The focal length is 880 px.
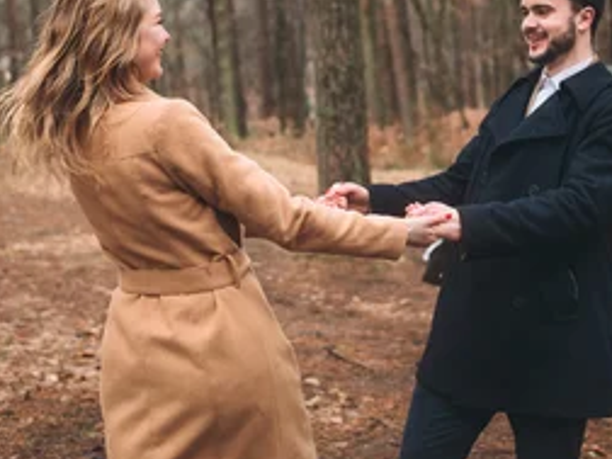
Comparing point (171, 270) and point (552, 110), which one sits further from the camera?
point (552, 110)

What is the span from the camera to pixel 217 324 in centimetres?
230

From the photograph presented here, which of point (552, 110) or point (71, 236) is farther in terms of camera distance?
point (71, 236)

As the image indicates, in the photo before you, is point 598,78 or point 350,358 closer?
point 598,78

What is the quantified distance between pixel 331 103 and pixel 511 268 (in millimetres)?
6006

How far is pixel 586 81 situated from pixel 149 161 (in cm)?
144

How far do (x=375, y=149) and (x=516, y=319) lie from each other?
1686cm

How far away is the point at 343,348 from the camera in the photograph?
267 inches

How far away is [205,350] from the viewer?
7.47 ft

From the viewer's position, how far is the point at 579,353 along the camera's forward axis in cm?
266

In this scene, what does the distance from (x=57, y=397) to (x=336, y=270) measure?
4105 millimetres

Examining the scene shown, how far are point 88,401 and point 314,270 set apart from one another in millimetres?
4095

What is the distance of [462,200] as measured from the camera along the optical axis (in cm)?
326

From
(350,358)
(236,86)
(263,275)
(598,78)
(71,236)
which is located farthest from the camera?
(236,86)

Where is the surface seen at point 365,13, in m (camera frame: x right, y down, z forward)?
(1.35, -4.87, 19.34)

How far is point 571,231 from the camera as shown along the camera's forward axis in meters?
2.58

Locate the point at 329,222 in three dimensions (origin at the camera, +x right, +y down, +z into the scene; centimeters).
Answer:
(7, -2, 243)

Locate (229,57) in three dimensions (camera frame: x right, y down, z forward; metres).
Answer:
(-1.94, -4.42, 22.22)

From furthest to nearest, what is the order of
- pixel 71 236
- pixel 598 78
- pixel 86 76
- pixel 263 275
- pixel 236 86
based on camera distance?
pixel 236 86 > pixel 71 236 > pixel 263 275 > pixel 598 78 > pixel 86 76

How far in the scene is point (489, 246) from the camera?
2.58 m

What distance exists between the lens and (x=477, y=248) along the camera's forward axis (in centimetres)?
258

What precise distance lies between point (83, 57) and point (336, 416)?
357 cm

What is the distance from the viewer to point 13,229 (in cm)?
1209
